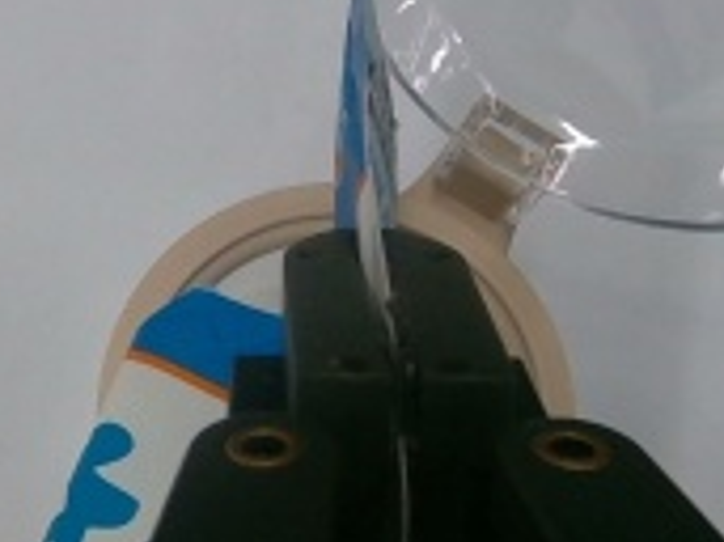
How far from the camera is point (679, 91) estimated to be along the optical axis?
0.931 feet

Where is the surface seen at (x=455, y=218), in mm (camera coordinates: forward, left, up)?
(159, -16, 9)

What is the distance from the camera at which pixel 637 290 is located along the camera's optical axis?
26.5cm

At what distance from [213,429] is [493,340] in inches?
1.19

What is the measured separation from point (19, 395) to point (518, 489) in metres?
0.190

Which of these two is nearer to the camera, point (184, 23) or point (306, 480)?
point (306, 480)

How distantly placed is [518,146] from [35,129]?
0.514 feet

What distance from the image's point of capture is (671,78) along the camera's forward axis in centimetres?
28.5

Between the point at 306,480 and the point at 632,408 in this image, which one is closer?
the point at 306,480

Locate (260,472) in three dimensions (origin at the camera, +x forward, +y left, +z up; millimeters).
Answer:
(75, 8, -17)

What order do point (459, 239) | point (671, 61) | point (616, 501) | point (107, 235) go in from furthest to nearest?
point (671, 61)
point (107, 235)
point (459, 239)
point (616, 501)

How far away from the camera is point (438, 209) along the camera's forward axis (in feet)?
0.521

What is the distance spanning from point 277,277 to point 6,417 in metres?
0.112

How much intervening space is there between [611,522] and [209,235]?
99mm

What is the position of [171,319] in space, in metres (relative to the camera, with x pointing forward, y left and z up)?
(0.144, 0.030, -0.008)

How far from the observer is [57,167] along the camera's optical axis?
0.250 metres

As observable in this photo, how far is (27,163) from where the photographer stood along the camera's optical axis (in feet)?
0.818

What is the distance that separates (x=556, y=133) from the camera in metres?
0.147

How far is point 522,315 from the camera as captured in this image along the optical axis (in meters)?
0.157

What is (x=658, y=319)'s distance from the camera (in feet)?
0.863

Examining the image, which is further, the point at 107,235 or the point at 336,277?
the point at 107,235

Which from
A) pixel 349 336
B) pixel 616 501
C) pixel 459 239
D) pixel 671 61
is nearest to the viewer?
pixel 616 501

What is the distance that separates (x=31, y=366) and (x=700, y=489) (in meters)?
0.183
